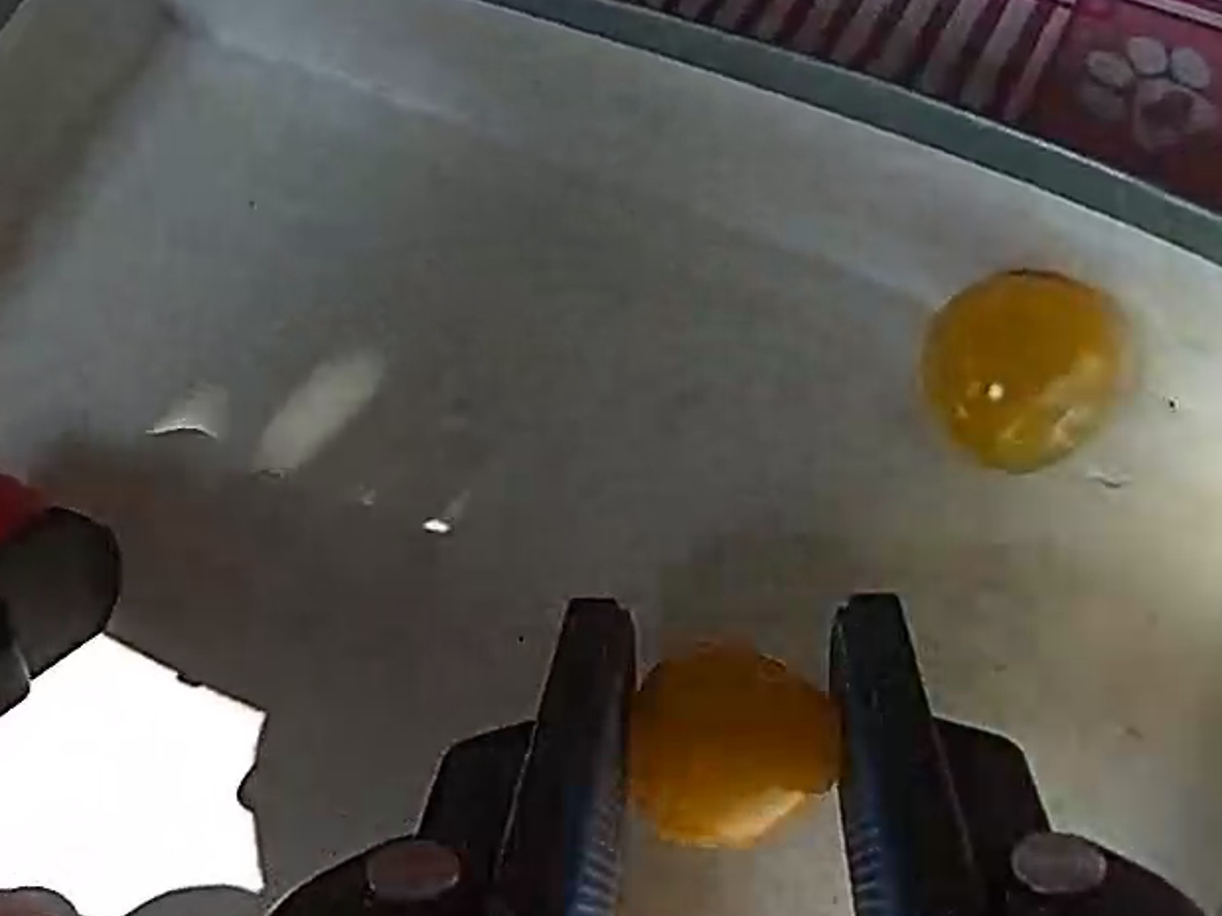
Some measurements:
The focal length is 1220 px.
**If someone pokes the left side of the yellow tomato located at (737,735) from the camera's perspective, does it slide farther or closer with respect to the yellow-orange tomato located at (1023,362)?**
Closer.

**Measuring how far the yellow tomato located at (737,735) is from the yellow-orange tomato located at (1023,362), with the tape's end hooked on the yellow tomato located at (737,735), which way does the tape run across the photo: right or left?**
Right.

**If you read the image row by row starting at the bottom edge, which of the yellow-orange tomato located at (1023,362) or the yellow tomato located at (737,735) comes up first?**
The yellow tomato.

